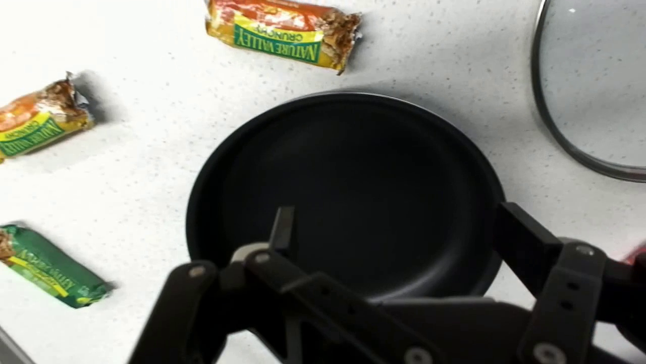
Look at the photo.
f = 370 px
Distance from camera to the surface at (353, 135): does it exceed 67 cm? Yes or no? No.
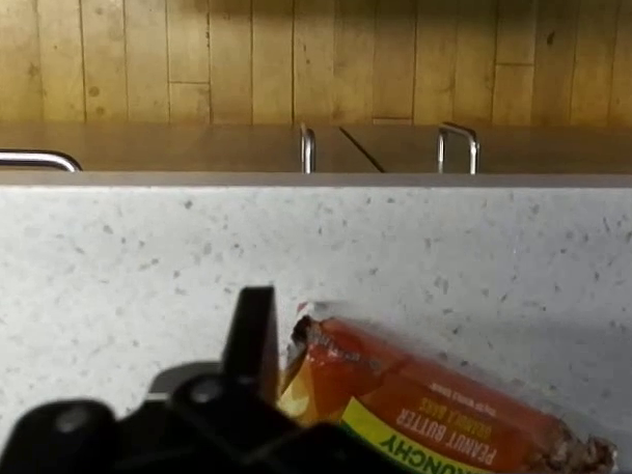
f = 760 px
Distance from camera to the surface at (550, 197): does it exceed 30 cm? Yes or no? No.
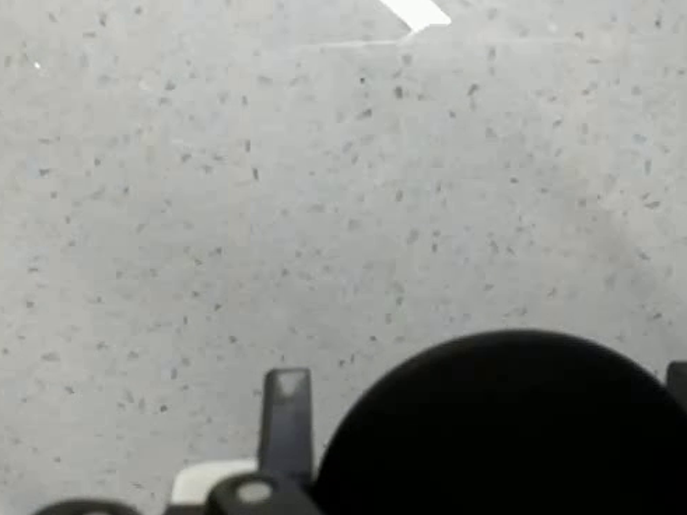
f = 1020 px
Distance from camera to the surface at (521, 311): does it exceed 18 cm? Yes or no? Yes.
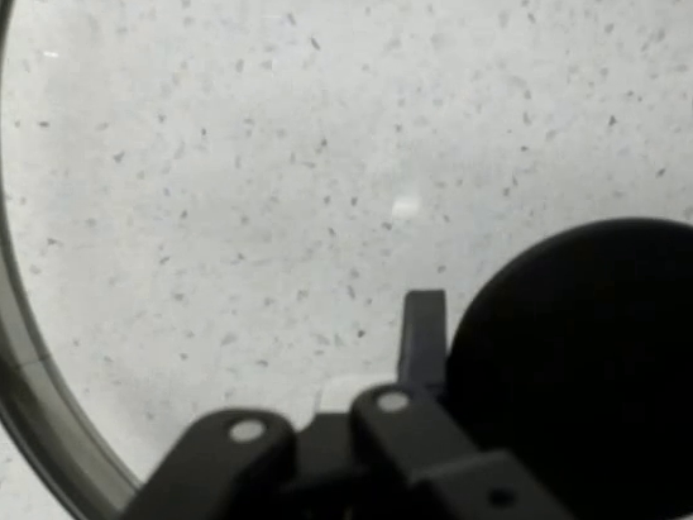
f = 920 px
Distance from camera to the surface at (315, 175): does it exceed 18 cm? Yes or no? Yes.
